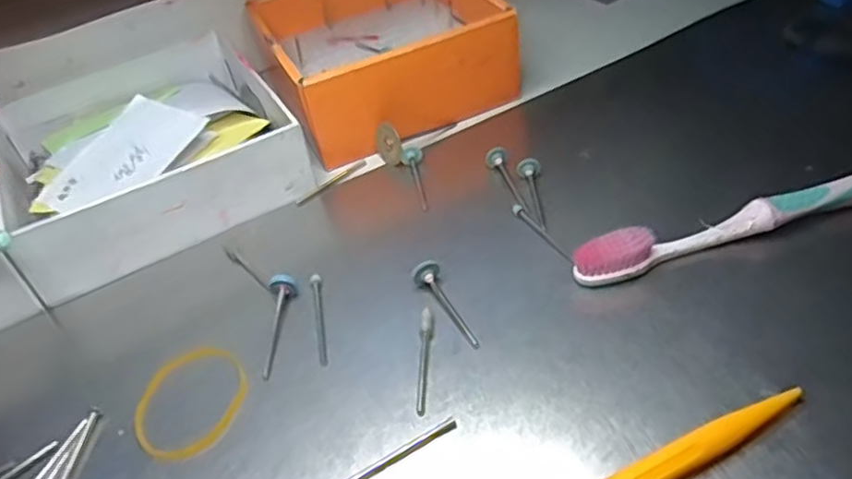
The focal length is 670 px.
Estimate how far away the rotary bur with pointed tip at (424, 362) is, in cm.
23.7
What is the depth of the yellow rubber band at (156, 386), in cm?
23.8
